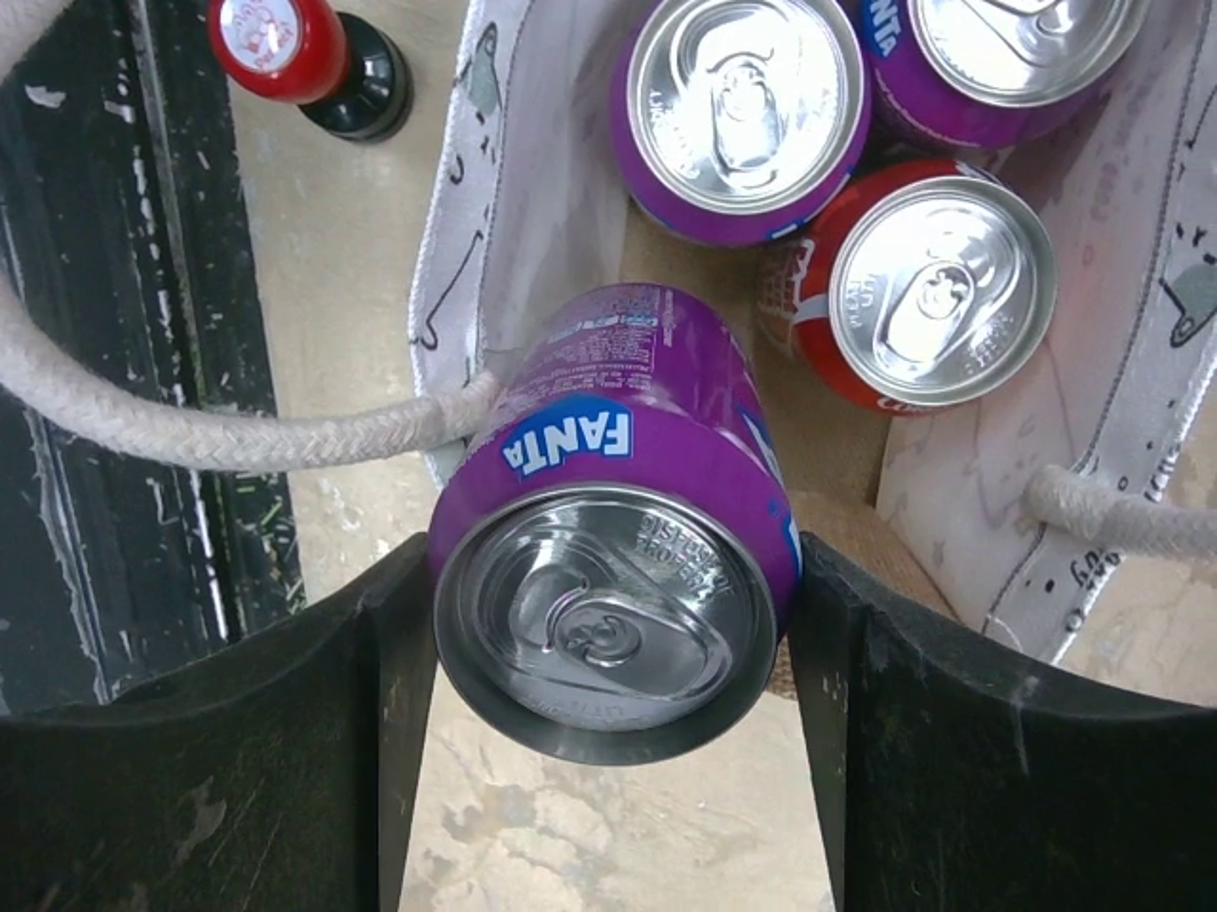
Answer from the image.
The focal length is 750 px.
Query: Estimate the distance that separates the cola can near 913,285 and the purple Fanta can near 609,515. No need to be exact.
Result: 110 mm
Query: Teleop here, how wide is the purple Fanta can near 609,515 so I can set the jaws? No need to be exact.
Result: 60 mm
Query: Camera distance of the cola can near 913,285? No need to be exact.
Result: 178 mm
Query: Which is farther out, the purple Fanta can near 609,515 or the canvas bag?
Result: The canvas bag
